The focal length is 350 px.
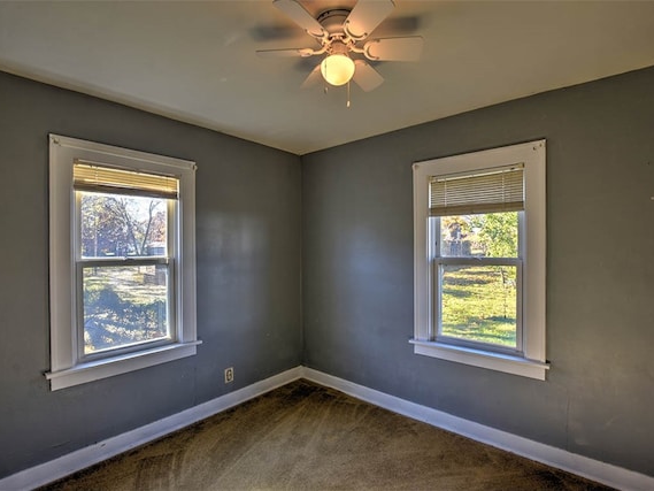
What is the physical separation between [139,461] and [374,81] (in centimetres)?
272

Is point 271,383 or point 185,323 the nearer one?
point 185,323

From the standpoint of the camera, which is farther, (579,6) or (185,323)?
(185,323)

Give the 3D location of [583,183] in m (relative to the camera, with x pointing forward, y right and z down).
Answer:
(2.12, 1.57, -0.38)

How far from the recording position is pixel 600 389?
2.07 metres

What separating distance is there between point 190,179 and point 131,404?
1.68 m

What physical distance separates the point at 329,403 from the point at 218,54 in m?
2.78

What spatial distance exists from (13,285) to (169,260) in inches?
35.9

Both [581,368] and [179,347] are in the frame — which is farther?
[179,347]

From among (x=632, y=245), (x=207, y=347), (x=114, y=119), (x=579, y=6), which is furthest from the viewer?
(x=207, y=347)

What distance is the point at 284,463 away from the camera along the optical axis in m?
2.25

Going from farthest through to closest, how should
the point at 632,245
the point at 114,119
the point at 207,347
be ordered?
the point at 207,347 → the point at 114,119 → the point at 632,245

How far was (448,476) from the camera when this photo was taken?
82.9 inches

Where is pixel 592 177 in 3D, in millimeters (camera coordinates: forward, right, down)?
(2093, 1605, -410)

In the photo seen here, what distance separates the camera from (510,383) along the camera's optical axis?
7.77 feet

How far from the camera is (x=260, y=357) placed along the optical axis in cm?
329

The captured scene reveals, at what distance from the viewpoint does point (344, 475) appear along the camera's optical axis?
214cm

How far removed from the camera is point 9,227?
1.95m

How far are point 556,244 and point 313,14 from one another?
1.95 metres

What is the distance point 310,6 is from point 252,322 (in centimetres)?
256

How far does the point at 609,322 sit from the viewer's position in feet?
6.71

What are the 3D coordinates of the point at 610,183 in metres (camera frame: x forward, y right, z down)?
(2.04, 1.67, -0.37)

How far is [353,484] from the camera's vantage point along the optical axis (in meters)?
2.06
